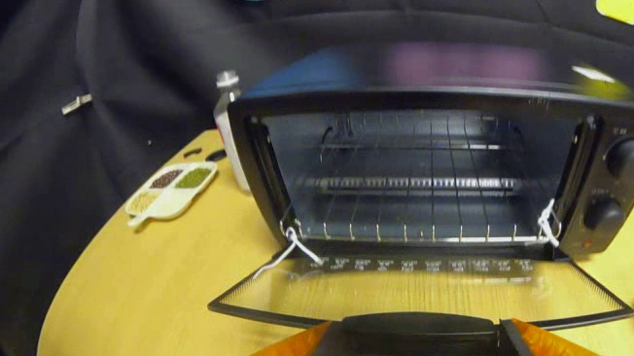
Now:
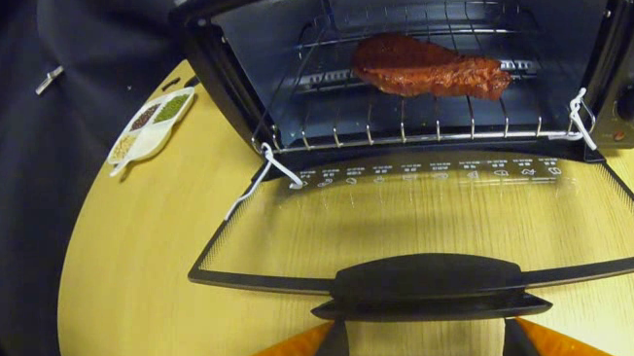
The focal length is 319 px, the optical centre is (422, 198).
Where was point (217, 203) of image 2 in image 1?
[234, 272]
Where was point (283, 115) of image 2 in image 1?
[305, 210]
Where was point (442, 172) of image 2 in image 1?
[434, 269]
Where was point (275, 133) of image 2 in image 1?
[298, 223]
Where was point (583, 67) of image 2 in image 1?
[557, 185]
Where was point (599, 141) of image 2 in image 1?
[569, 248]
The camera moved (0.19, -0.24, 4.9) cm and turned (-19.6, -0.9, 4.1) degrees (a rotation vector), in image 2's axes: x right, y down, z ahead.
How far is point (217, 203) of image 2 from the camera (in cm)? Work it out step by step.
Same point in image 1: (234, 272)
Lens distortion: too large to triangulate
Depth by eye: about 26.1 cm
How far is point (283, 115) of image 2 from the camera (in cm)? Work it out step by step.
Same point in image 1: (305, 210)
Lens distortion: too large to triangulate
Depth by eye: about 23.2 cm
